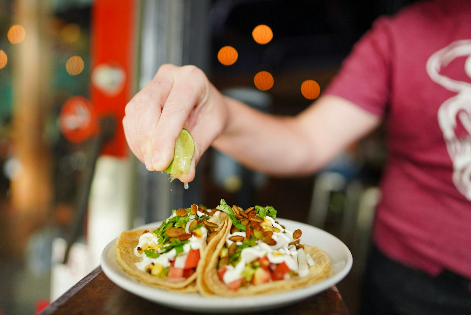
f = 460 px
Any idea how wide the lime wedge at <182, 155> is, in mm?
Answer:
It measures about 20mm.
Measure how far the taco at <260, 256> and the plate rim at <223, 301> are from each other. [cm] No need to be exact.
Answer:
It comes to 8cm.
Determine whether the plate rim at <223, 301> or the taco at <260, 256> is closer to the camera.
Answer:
The plate rim is the nearer one.
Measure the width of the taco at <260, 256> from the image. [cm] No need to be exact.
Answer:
About 11cm across.
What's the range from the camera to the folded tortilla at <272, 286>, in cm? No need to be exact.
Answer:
Estimated at 39cm.
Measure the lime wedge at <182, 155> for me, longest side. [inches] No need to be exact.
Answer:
Roughly 2in.
